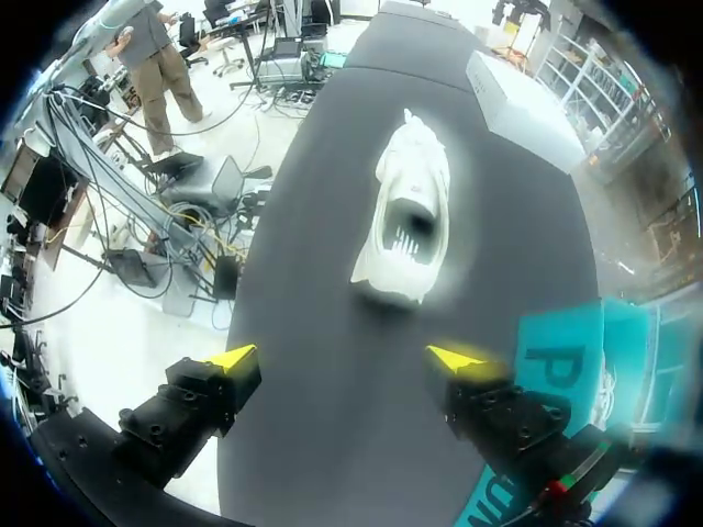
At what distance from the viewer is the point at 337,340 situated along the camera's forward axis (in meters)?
0.268

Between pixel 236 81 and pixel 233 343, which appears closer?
pixel 233 343

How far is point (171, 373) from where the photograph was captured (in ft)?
0.203

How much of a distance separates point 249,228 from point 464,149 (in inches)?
36.44

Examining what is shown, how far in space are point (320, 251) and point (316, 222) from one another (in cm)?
4.4

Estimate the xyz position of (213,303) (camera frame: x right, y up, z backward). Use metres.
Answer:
(-0.591, -0.168, -0.926)

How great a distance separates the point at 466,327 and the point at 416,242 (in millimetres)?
134

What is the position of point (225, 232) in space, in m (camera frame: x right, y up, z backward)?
(-0.571, 0.166, -1.012)

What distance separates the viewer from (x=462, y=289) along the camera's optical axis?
283mm

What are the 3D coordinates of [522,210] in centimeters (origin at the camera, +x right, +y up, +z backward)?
(32.6, 10.3, -32.2)

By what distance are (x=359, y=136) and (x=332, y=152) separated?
6.2 centimetres

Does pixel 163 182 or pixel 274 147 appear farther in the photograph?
pixel 274 147

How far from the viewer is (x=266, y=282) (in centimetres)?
28.8

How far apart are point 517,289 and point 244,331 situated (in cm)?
39.8

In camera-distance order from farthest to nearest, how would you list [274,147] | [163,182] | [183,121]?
[183,121] > [274,147] > [163,182]

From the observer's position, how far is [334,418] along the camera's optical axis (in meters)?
0.239

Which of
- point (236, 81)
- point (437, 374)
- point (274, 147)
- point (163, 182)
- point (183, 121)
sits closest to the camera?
point (437, 374)

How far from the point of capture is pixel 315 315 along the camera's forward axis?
276mm

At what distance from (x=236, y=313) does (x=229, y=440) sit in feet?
0.620

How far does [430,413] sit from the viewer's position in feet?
0.779

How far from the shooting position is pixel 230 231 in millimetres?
1017

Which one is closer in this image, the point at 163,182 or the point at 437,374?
the point at 437,374

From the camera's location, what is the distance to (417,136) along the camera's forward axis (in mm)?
244
